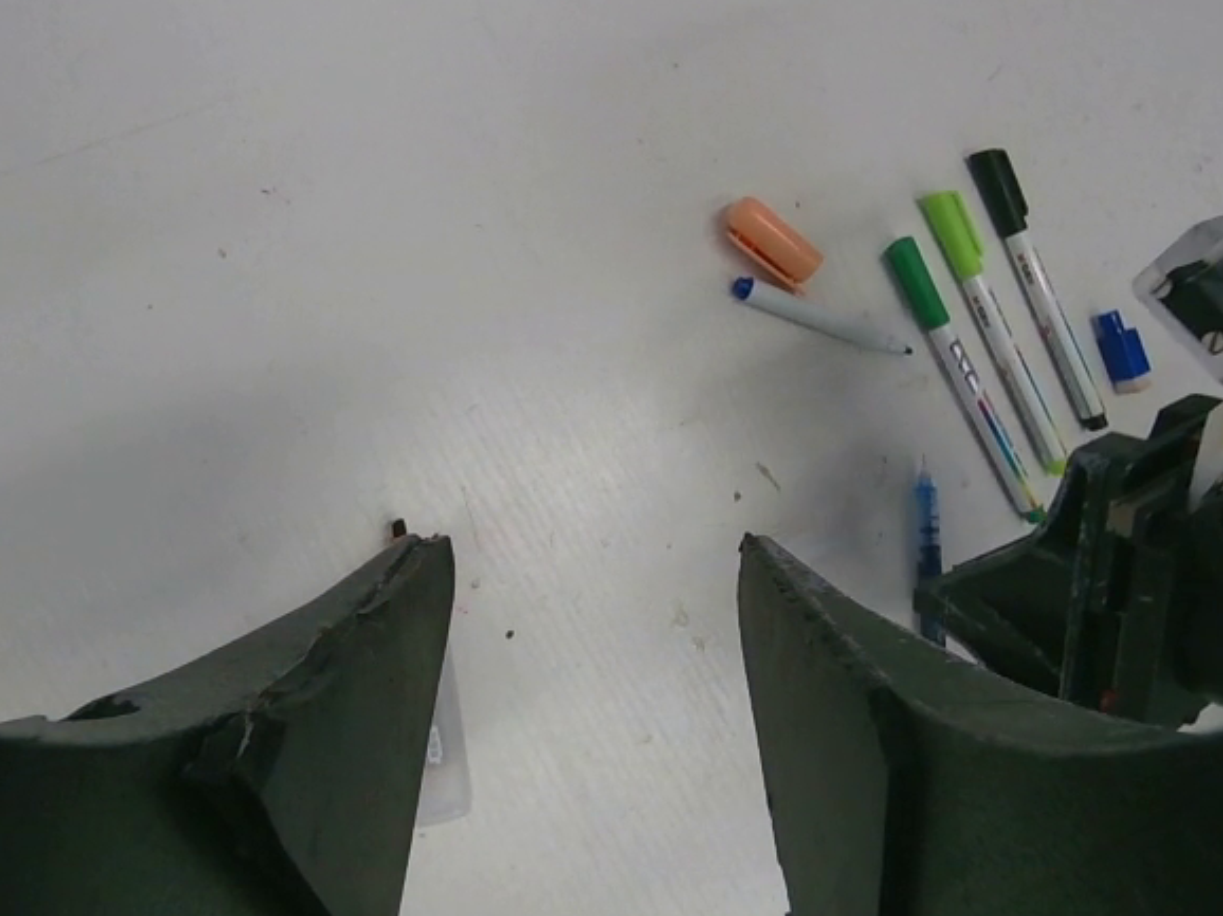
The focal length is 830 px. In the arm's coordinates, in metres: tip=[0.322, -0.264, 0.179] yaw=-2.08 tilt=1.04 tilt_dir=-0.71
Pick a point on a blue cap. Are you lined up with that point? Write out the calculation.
Blue cap: pixel (1120, 343)
Going straight down, the gripper lands at: (457, 556)
Gap right in the picture ≈ 0.307 m
Gap up in the picture ≈ 0.100 m
Picture right, in the arm's axes = (cos(yaw), sin(yaw)) = (cos(-2.08), sin(-2.08)) = (-0.487, -0.873)
Picture up, in the arm's axes = (-sin(yaw), cos(yaw)) = (0.873, -0.487)
Move = gap right * picture right + gap up * picture up = 0.307 * (-0.487, -0.873) + 0.100 * (0.873, -0.487) = (-0.062, -0.317) m
New position = tip + move = (0.322, -0.264) + (-0.062, -0.317) = (0.260, -0.581) m
Distance to move = sqrt((-0.062)^2 + (-0.317)^2) = 0.323 m
Lined up (within 0.02 m)? 0.323 >= 0.02, so no
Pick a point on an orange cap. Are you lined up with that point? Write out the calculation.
Orange cap: pixel (756, 231)
Going straight down, the gripper lands at: (457, 556)
Gap right in the picture ≈ 0.110 m
Gap up in the picture ≈ 0.127 m
Picture right, in the arm's axes = (cos(yaw), sin(yaw)) = (cos(-2.08), sin(-2.08)) = (-0.487, -0.873)
Picture up, in the arm's axes = (-sin(yaw), cos(yaw)) = (0.873, -0.487)
Move = gap right * picture right + gap up * picture up = 0.110 * (-0.487, -0.873) + 0.127 * (0.873, -0.487) = (0.057, -0.158) m
New position = tip + move = (0.322, -0.264) + (0.057, -0.158) = (0.379, -0.422) m
Distance to move = sqrt(0.057^2 + (-0.158)^2) = 0.168 m
Lined up (within 0.02 m)? 0.168 >= 0.02, so no
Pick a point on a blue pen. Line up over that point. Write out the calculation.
Blue pen: pixel (925, 496)
Going straight down, the gripper lands at: (457, 556)
Gap right in the picture ≈ 0.199 m
Gap up in the picture ≈ 0.027 m
Picture right, in the arm's axes = (cos(yaw), sin(yaw)) = (cos(-2.08), sin(-2.08)) = (-0.487, -0.873)
Picture up, in the arm's axes = (-sin(yaw), cos(yaw)) = (0.873, -0.487)
Move = gap right * picture right + gap up * picture up = 0.199 * (-0.487, -0.873) + 0.027 * (0.873, -0.487) = (-0.073, -0.187) m
New position = tip + move = (0.322, -0.264) + (-0.073, -0.187) = (0.249, -0.451) m
Distance to move = sqrt((-0.073)^2 + (-0.187)^2) = 0.201 m
Lined up before moving (within 0.02 m)? 0.201 >= 0.02, so no
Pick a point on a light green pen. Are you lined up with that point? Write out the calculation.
Light green pen: pixel (944, 210)
Going straight down, the gripper lands at: (457, 556)
Gap right in the picture ≈ 0.208 m
Gap up in the picture ≈ 0.153 m
Picture right, in the arm's axes = (cos(yaw), sin(yaw)) = (cos(-2.08), sin(-2.08)) = (-0.487, -0.873)
Picture up, in the arm's axes = (-sin(yaw), cos(yaw)) = (0.873, -0.487)
Move = gap right * picture right + gap up * picture up = 0.208 * (-0.487, -0.873) + 0.153 * (0.873, -0.487) = (0.032, -0.256) m
New position = tip + move = (0.322, -0.264) + (0.032, -0.256) = (0.354, -0.520) m
Distance to move = sqrt(0.032^2 + (-0.256)^2) = 0.258 m
Lined up (within 0.02 m)? 0.258 >= 0.02, so no
